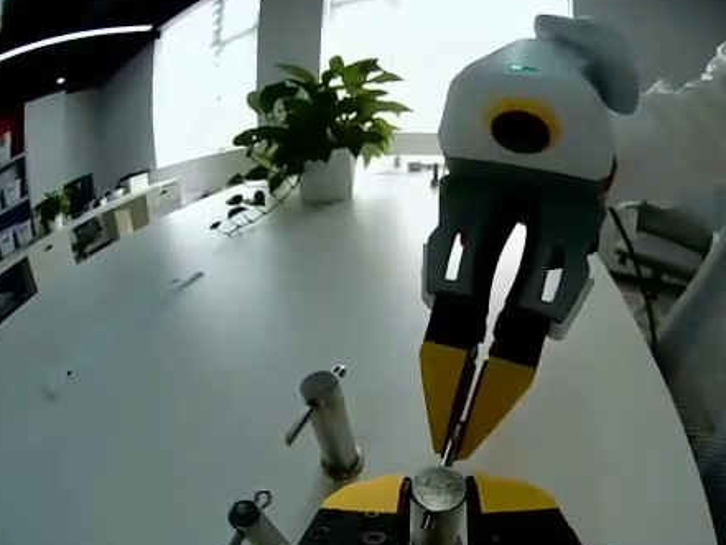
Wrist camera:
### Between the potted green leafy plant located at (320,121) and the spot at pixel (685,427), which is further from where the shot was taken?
potted green leafy plant located at (320,121)

